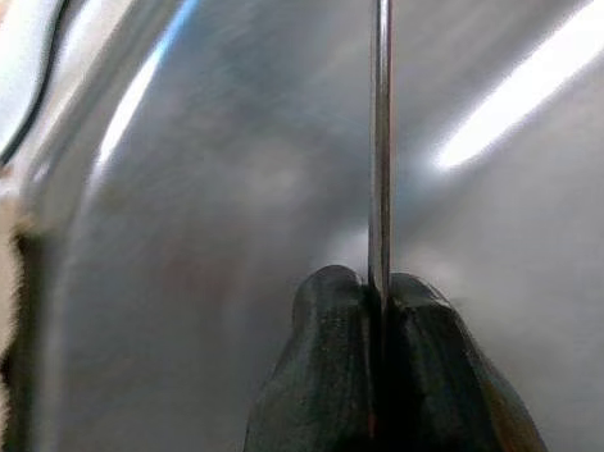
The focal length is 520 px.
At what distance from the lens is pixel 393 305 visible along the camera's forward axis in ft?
0.263

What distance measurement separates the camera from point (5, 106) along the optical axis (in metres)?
0.319

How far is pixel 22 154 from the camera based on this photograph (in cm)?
26.5

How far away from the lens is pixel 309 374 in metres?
0.064

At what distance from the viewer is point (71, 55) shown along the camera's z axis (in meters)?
0.276

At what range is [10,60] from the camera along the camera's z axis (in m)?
0.310

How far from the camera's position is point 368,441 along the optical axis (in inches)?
2.25

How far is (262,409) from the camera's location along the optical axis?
0.063 meters

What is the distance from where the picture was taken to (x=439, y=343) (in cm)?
6.8
